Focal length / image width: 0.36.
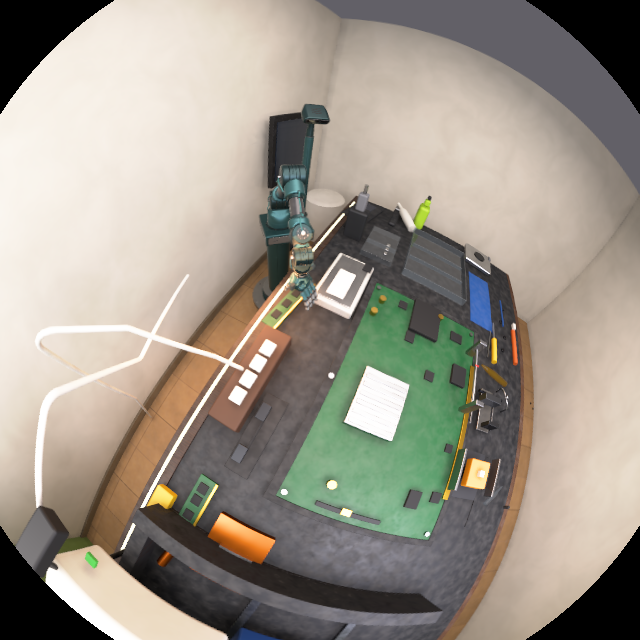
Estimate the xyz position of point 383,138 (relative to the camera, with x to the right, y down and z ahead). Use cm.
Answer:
(64.6, -184.6, 175.7)

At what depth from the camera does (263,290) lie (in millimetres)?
1921

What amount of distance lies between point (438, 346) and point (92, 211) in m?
1.756

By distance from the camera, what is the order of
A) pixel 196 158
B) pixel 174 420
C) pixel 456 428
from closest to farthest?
1. pixel 456 428
2. pixel 196 158
3. pixel 174 420

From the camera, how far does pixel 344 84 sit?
1401mm

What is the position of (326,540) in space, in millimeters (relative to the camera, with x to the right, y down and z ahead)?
(24, 825, 575)

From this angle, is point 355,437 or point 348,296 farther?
point 348,296

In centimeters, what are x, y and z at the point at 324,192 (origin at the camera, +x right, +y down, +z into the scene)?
(5.0, -141.4, 227.4)

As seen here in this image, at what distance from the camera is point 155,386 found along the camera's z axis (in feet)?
4.539

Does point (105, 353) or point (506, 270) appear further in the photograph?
point (506, 270)

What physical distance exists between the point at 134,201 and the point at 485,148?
2.733m

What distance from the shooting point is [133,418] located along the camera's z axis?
120.2 cm

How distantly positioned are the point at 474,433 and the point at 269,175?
2.123 m

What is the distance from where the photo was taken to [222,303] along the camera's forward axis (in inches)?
74.76

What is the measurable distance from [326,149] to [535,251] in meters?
2.706

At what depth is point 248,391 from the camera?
802mm

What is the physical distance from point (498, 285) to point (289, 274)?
170.7cm

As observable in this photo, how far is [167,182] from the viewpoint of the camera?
839 millimetres

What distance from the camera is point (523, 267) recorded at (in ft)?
6.456

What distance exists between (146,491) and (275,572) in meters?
0.583

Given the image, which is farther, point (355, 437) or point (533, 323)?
point (533, 323)

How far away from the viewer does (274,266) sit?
1650 millimetres

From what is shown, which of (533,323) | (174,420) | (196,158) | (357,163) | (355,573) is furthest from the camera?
(533,323)
